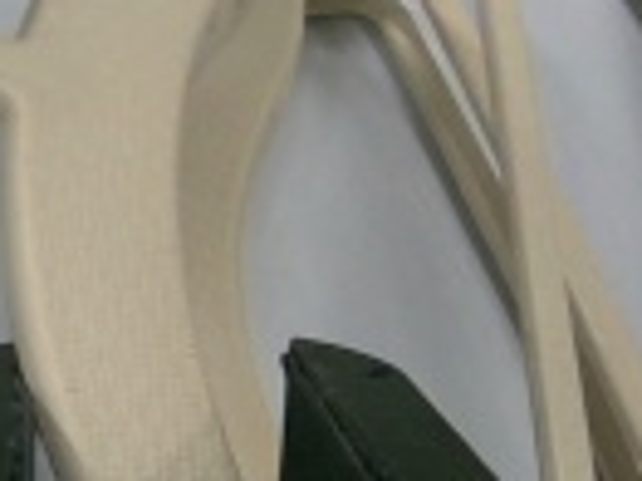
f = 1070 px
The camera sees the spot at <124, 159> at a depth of 4.3 inches.
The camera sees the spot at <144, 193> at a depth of 4.2 inches.
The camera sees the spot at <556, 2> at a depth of 8.7 inches.
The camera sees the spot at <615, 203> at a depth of 7.5 inches.
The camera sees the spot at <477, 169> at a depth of 7.4 inches.
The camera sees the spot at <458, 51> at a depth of 8.0 inches.
